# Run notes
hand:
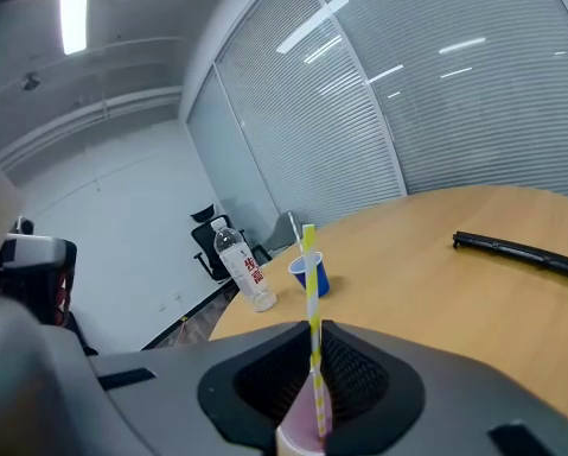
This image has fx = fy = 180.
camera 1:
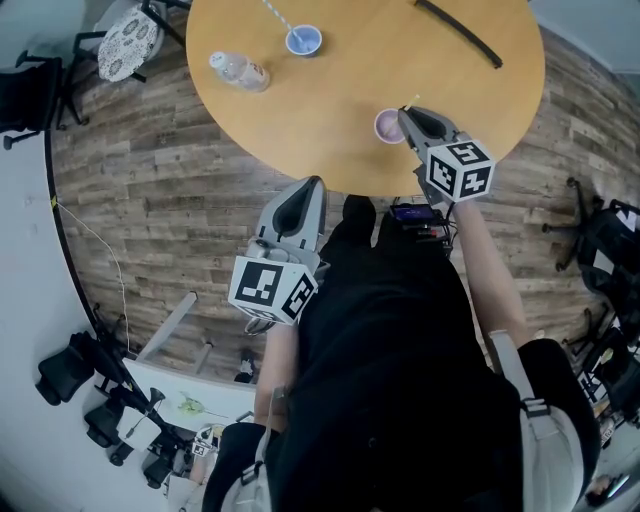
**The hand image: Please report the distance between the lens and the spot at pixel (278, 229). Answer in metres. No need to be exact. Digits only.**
1.54

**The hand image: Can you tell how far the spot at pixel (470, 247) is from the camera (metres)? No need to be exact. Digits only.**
0.23

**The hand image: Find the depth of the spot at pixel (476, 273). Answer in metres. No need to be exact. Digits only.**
0.18

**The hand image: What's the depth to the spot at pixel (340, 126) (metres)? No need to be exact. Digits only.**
0.90

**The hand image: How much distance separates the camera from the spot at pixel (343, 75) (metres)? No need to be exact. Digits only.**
0.75

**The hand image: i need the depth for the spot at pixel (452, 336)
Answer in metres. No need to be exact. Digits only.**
0.13

